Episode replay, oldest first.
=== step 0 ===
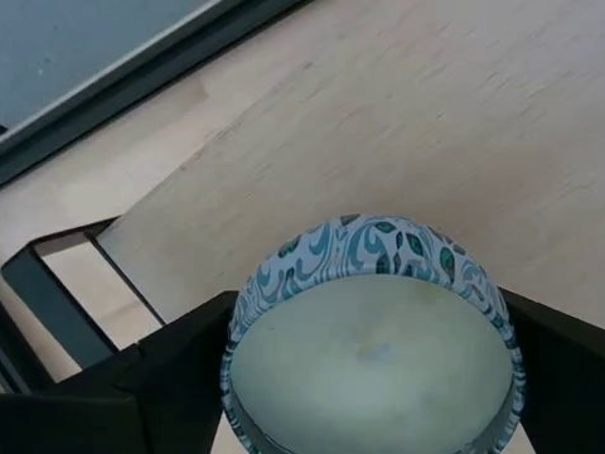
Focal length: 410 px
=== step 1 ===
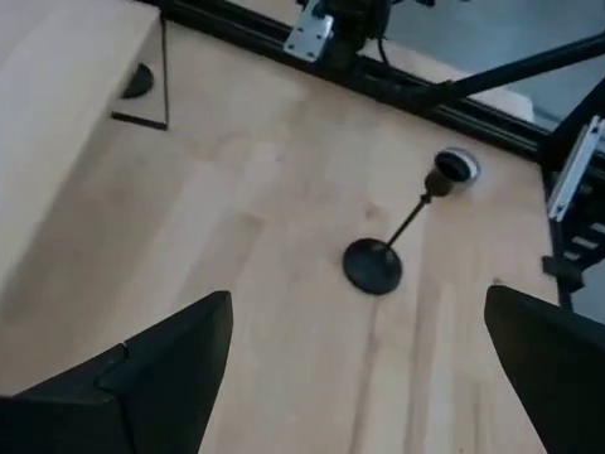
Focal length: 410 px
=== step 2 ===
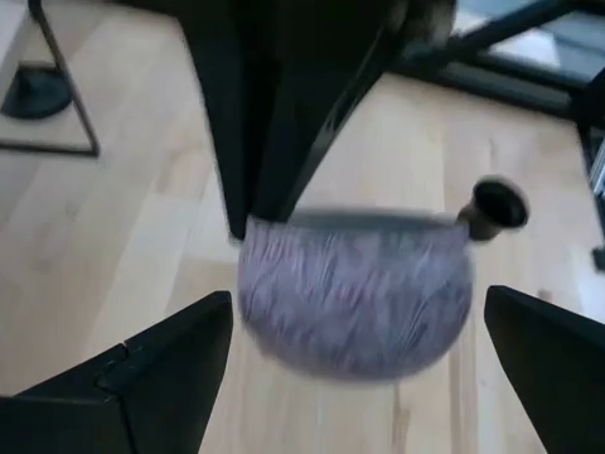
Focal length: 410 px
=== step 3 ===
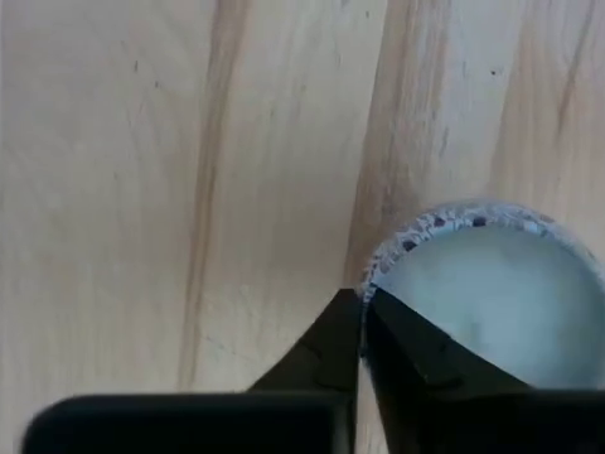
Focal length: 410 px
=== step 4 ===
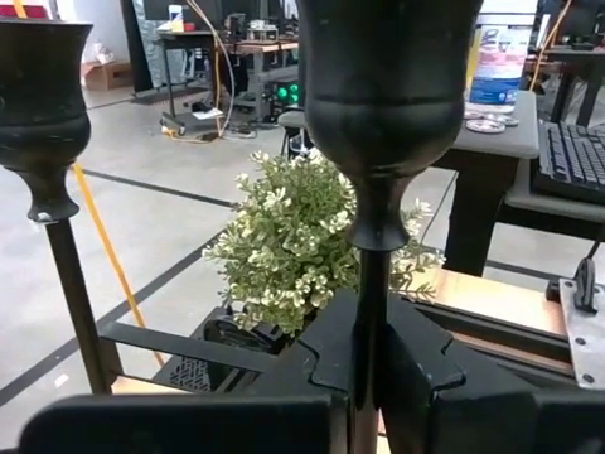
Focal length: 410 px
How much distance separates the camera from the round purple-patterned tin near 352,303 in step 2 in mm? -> 85 mm from the camera.
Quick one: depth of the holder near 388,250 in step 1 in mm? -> Around 449 mm.
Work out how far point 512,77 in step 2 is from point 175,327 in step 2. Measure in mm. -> Roughly 567 mm in a straight line.
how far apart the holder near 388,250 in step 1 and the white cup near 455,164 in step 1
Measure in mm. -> They're about 151 mm apart.
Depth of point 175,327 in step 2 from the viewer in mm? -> Looks like 83 mm.
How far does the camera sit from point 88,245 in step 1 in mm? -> 392 mm, roughly.
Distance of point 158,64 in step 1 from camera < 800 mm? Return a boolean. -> True
